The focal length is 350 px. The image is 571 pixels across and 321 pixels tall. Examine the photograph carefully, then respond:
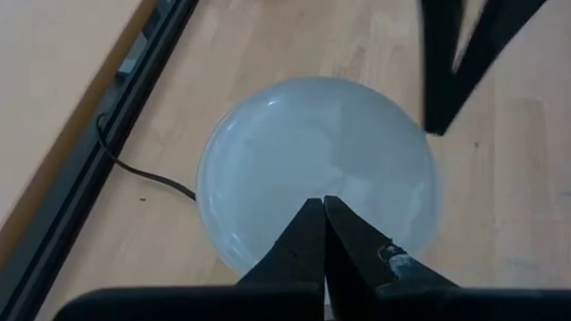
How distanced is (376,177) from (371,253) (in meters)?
0.087

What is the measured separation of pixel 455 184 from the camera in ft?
0.972

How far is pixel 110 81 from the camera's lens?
0.405m

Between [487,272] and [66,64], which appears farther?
[66,64]

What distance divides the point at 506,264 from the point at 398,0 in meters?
0.301

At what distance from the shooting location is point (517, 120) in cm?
31.5

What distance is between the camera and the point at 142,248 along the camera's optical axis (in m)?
0.310

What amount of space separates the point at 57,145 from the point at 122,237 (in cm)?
13.4

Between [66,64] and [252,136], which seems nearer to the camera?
[252,136]

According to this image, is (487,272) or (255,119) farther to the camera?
(487,272)

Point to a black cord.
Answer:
[144, 174]

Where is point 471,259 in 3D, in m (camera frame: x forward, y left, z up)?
(0.271, -0.147, -0.078)

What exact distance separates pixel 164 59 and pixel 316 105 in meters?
0.299

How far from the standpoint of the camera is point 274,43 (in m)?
0.391

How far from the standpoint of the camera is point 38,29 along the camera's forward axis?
0.446 meters

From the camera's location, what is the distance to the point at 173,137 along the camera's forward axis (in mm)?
352

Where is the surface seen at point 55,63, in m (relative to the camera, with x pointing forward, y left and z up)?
(0.415, 0.276, 0.116)

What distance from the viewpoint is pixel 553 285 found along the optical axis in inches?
10.07
